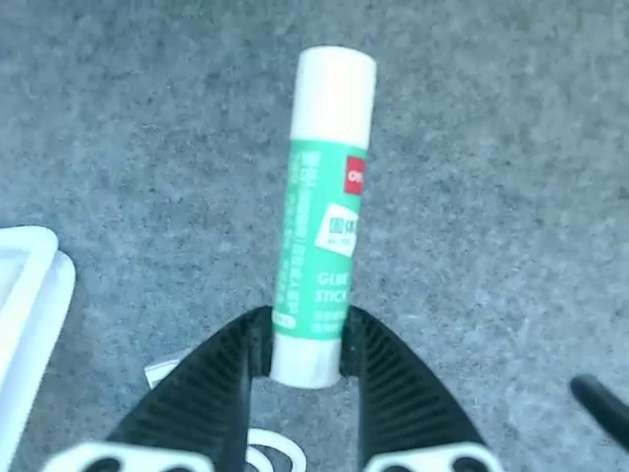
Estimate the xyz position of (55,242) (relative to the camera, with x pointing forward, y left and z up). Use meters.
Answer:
(0.190, 0.116, -0.003)

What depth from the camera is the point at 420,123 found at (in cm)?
17.5

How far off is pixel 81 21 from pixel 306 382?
17.7 centimetres

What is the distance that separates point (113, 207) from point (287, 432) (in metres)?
0.123

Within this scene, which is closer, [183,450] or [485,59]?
[183,450]

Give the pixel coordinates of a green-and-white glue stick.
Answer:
[320, 216]

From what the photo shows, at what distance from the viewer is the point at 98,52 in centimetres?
18.8

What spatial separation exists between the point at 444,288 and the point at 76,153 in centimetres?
16.7

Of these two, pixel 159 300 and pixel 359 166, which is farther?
pixel 159 300

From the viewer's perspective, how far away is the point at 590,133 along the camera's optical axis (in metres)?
0.168

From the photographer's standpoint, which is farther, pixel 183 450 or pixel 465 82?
pixel 465 82

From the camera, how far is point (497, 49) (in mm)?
170

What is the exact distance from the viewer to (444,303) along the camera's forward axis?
7.10 inches

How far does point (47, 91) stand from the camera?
192 mm

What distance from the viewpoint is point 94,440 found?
0.205 m

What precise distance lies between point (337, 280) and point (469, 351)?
0.090 meters

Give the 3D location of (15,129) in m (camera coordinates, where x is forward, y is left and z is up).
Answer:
(0.196, 0.138, 0.047)

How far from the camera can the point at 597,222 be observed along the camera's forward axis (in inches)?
6.74
